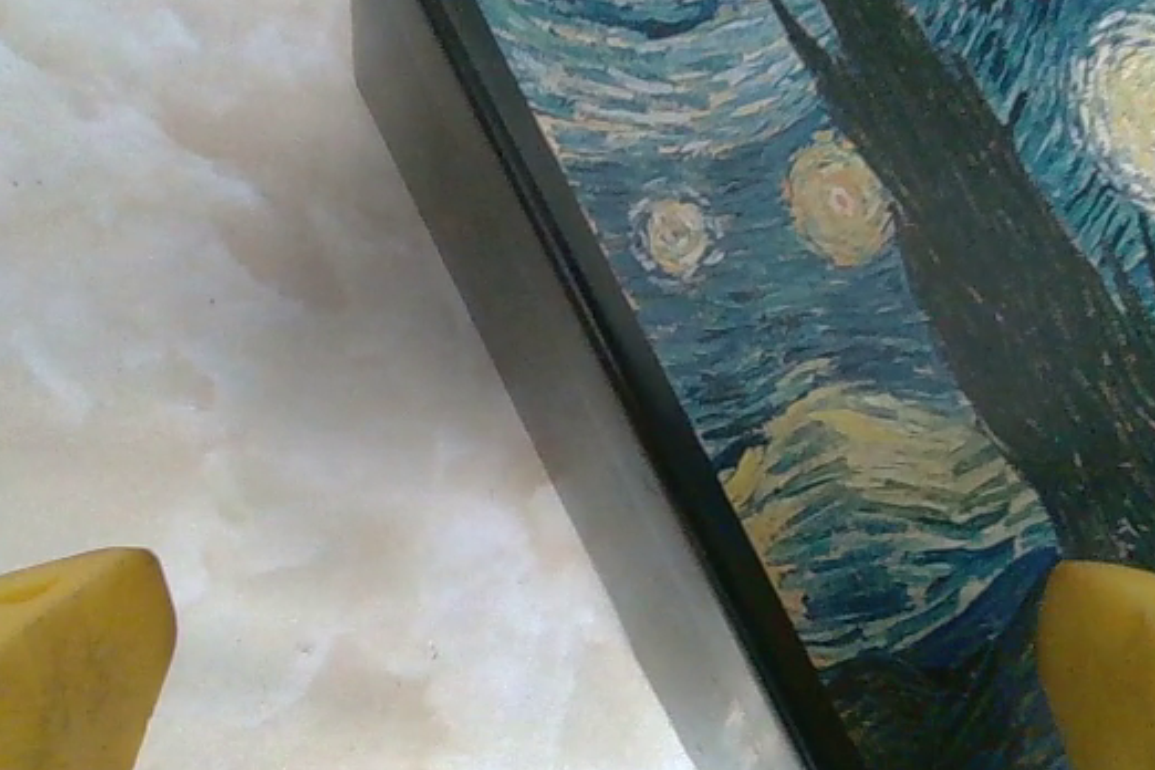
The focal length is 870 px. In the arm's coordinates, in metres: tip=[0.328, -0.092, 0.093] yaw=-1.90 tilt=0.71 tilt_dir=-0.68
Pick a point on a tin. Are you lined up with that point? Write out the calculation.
Tin: at (901, 191)
Spot straight below the gripper: (486, 540)
Offset right in the picture ≈ 0.035 m
Offset up in the picture ≈ 0.047 m
Picture right, in the arm's axes = (cos(yaw), sin(yaw)) = (cos(-1.90), sin(-1.90)) = (-0.323, -0.946)
Picture up, in the arm's axes = (-sin(yaw), cos(yaw)) = (0.946, -0.323)
Move = offset right × picture right + offset up × picture up = 0.035 × (-0.323, -0.946) + 0.047 × (0.946, -0.323) = (0.033, -0.048) m
Goal = tip + move = (0.328, -0.092) + (0.033, -0.048) = (0.361, -0.140) m
Distance to move = √(0.033² + (-0.048)²) = 0.058 m
Lined up (within 0.02 m)? 0.058 ≥ 0.02, so no
